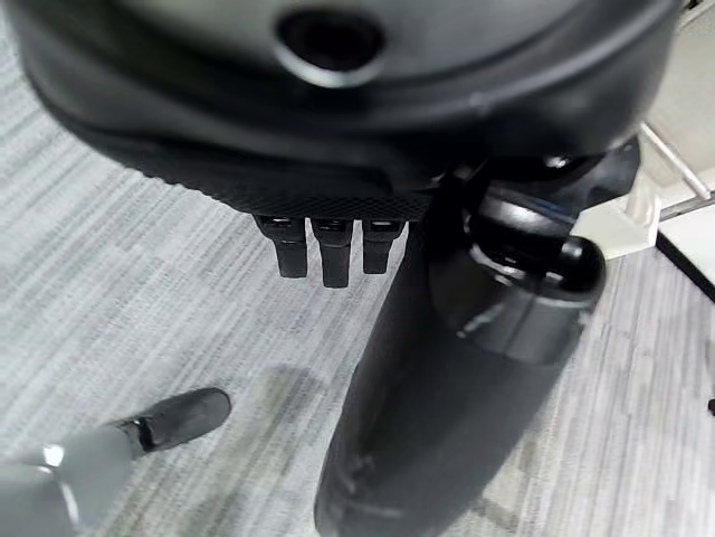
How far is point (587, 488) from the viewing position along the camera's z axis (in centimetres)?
77.1

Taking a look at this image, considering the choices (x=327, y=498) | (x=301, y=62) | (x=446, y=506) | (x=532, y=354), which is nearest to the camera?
(x=301, y=62)

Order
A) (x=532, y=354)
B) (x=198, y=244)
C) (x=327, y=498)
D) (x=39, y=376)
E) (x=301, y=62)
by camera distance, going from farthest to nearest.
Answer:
(x=198, y=244)
(x=39, y=376)
(x=327, y=498)
(x=532, y=354)
(x=301, y=62)

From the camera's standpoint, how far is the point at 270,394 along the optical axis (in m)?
0.584

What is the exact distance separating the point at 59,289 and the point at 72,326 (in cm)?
6.4

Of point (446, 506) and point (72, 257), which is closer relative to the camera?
point (446, 506)

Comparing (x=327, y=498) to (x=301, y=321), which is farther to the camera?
(x=301, y=321)

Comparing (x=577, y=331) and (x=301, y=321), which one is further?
(x=301, y=321)

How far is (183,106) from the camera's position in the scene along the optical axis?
55mm

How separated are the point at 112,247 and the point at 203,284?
156 mm

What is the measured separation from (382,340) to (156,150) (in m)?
0.066

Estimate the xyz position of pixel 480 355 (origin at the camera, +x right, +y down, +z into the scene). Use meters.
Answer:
(0.023, 0.016, 0.074)

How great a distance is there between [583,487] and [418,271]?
0.955 m

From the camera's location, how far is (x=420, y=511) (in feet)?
0.313

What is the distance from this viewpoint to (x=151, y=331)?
55.2cm

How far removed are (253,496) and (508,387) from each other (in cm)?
59.7

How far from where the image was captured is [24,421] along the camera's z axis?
1.510 ft

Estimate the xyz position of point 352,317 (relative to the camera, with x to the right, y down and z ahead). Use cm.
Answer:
(-4.4, 7.4, 68.5)

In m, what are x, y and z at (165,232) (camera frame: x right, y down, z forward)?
(-0.375, -0.087, 0.609)

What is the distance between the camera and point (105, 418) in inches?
19.55

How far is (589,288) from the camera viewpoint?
0.221ft

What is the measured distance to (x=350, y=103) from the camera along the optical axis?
54 mm

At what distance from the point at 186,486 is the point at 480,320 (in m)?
0.606
